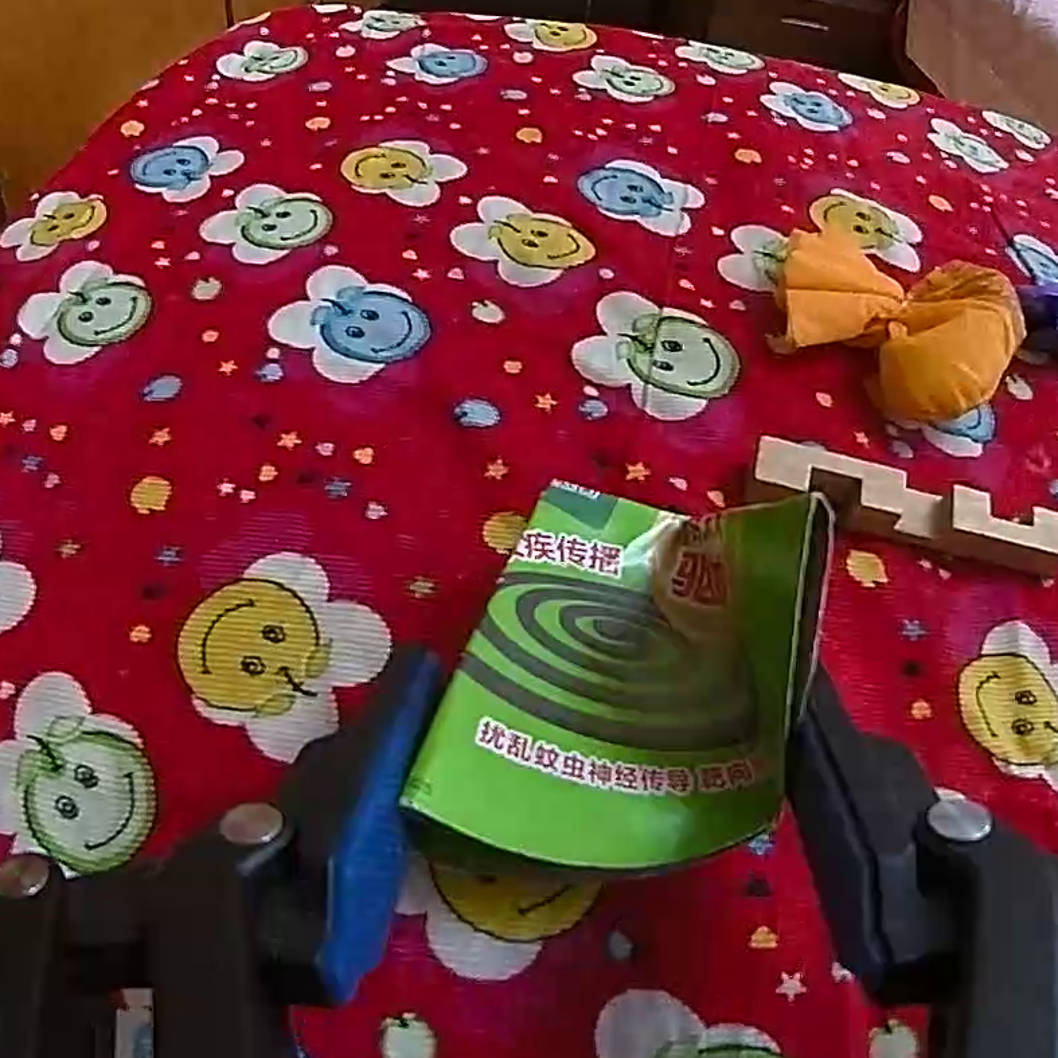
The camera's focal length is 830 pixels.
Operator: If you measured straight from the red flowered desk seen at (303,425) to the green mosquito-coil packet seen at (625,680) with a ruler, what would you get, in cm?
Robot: 9.9 centimeters
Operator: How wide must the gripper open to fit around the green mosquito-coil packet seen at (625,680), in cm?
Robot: 4.4 centimeters
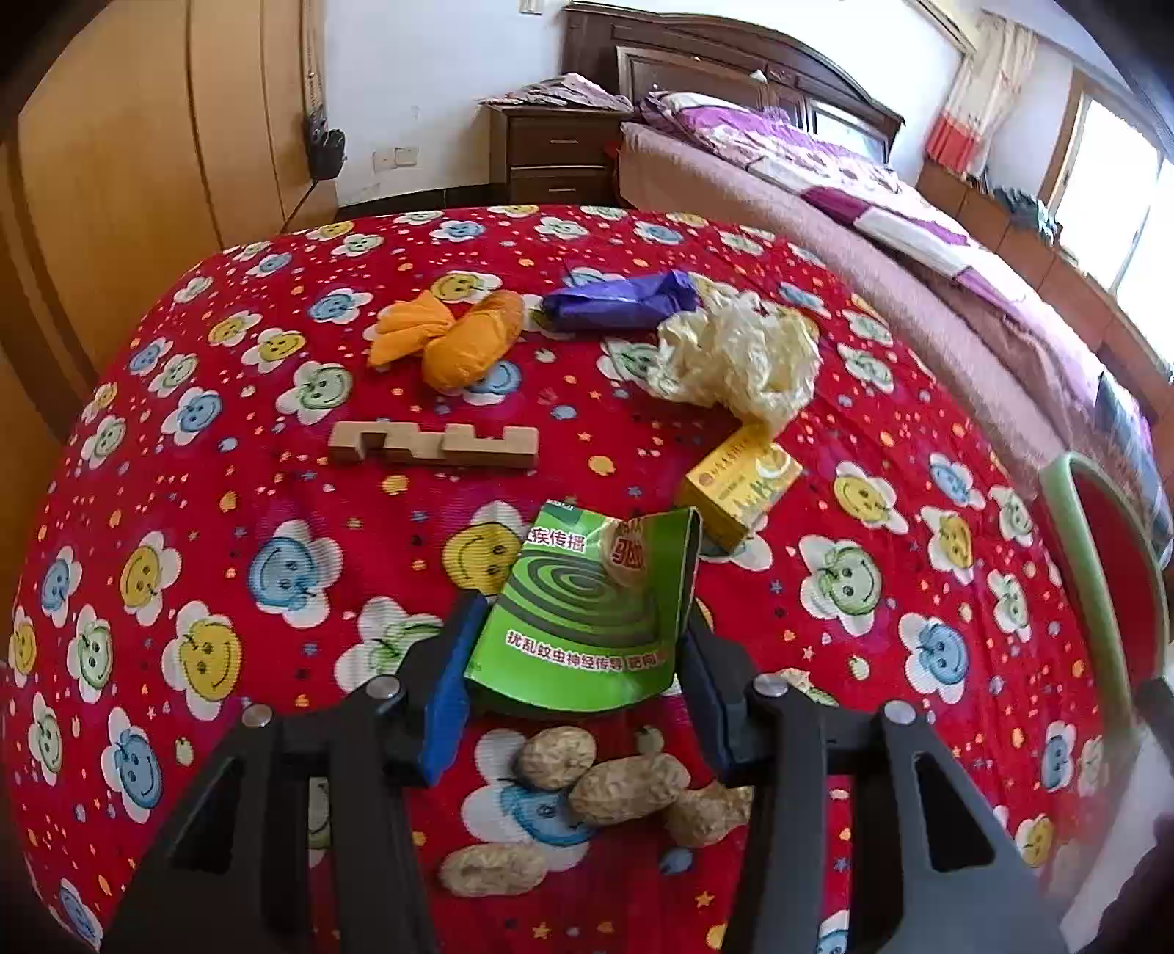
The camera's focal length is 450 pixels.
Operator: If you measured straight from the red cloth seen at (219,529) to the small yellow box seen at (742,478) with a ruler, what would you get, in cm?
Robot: 18.9 centimeters
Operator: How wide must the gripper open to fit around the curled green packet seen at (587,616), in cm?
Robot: 4.6 centimeters
